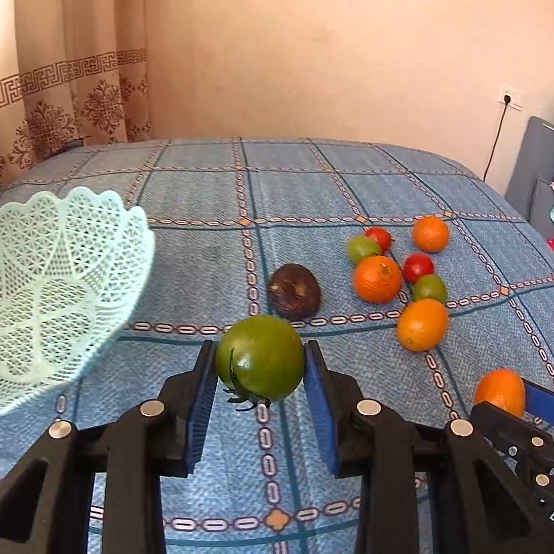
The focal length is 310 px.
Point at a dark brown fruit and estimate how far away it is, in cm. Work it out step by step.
Pixel: (293, 290)
Opposite edges: (281, 267), (306, 317)
Apparent span = sqrt((306 - 281)^2 + (317 - 267)^2) = 56 px
Actual span ≈ 3.9 cm
Depth = focal length * actual span / apparent span = 310 * 3.9 / 56 = 21.6 cm
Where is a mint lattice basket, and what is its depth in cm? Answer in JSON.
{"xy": [34, 288], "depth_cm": 21.7}
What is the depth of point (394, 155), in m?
0.479
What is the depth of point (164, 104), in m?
0.984
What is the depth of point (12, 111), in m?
0.343
